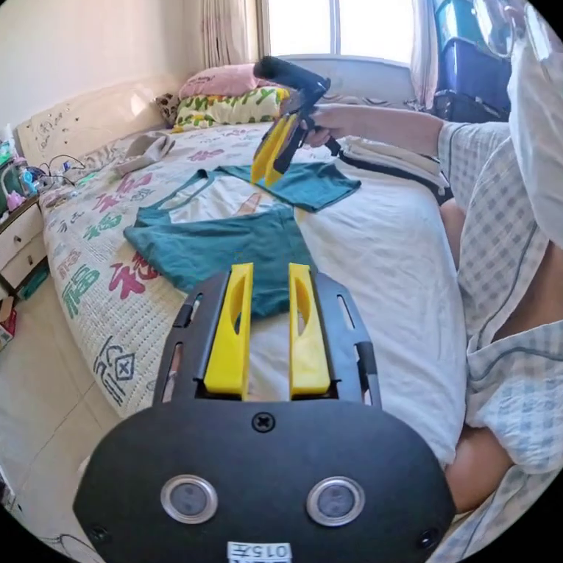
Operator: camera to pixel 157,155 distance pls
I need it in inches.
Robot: 23.9
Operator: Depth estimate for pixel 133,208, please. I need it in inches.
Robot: 15.1
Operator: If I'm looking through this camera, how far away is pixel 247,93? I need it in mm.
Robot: 1062
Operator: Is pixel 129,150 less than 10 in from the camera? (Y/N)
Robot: N
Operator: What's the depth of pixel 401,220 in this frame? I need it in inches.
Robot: 12.3
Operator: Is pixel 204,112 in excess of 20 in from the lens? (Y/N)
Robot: Y
